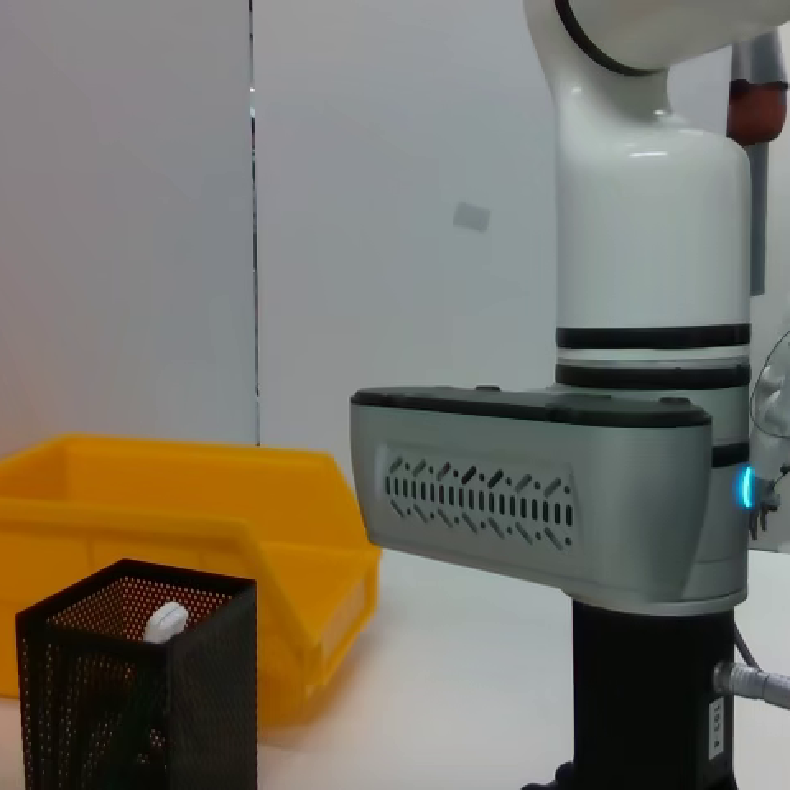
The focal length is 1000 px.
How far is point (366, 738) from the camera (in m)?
0.526
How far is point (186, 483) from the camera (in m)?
0.638
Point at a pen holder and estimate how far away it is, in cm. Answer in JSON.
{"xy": [125, 711], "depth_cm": 39.1}
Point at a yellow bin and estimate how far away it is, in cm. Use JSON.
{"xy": [53, 514], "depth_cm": 51.5}
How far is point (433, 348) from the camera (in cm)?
89.1
